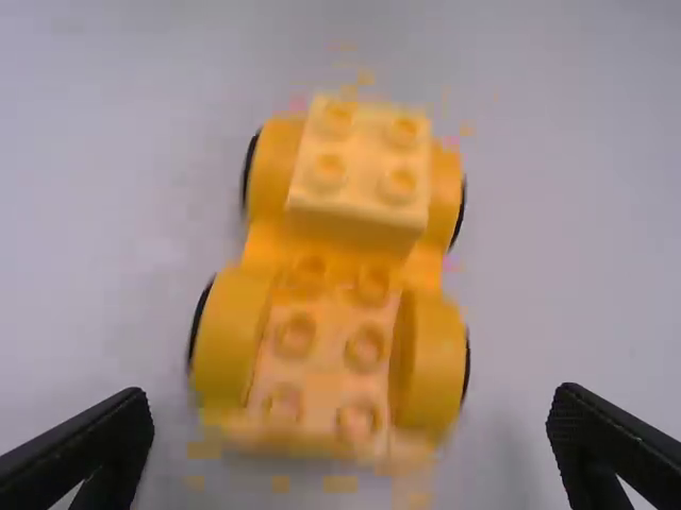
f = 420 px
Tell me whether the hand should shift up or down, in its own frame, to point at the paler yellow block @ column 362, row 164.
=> up
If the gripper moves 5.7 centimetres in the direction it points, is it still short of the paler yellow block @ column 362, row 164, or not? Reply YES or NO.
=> NO
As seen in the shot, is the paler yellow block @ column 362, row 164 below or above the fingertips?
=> above
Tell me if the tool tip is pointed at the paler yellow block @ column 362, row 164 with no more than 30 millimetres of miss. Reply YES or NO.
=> NO
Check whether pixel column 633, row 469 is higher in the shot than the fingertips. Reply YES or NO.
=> NO
